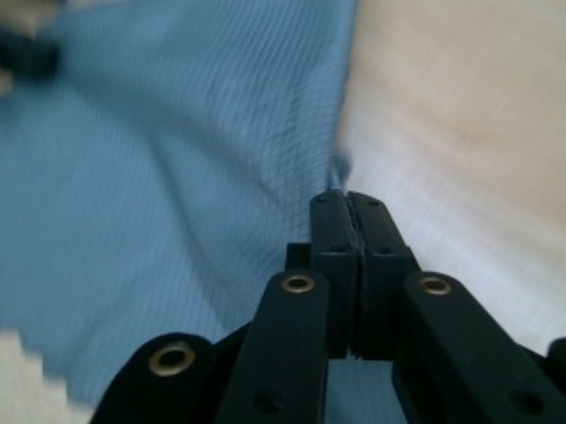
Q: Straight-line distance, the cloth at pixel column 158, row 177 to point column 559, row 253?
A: I'd say 151mm.
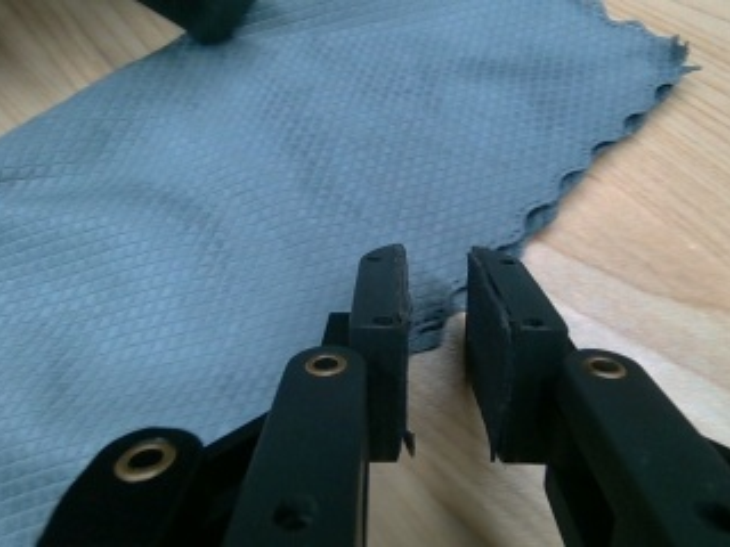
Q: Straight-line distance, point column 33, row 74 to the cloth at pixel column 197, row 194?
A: I'd say 77mm.
